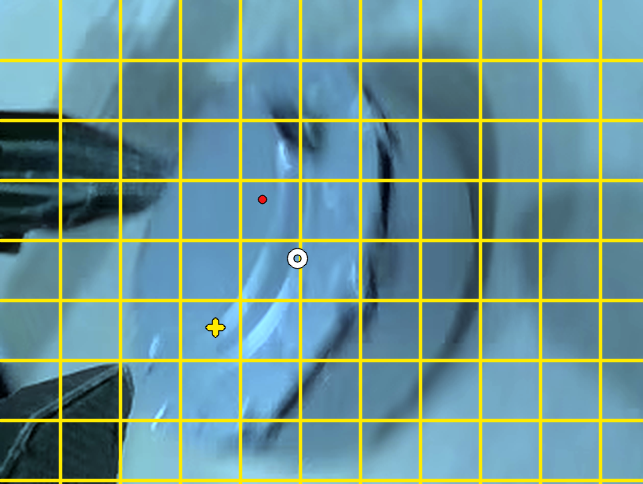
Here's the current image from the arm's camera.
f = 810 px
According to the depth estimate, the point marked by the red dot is 6.3 inches from the camera.
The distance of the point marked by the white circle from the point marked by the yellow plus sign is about 0.9 inches.
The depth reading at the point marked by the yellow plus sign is 6.3 inches.
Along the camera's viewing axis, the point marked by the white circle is 6.1 inches out.
